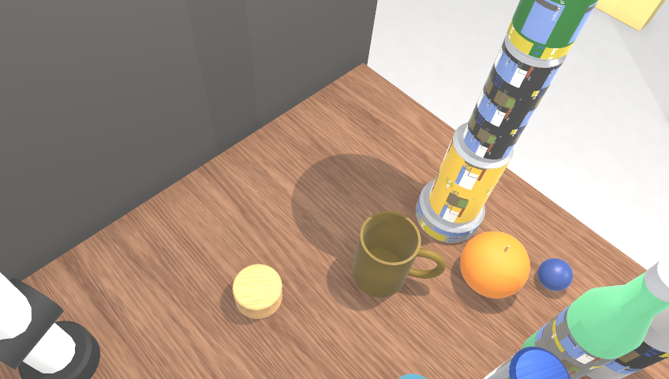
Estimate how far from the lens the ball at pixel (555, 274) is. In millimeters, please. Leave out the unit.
584
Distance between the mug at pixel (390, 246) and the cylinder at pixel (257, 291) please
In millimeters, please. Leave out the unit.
172
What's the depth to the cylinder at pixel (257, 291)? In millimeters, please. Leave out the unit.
550
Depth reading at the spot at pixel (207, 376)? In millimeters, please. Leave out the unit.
526
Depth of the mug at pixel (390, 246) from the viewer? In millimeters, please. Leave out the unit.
613
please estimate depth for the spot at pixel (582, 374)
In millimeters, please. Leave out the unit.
496
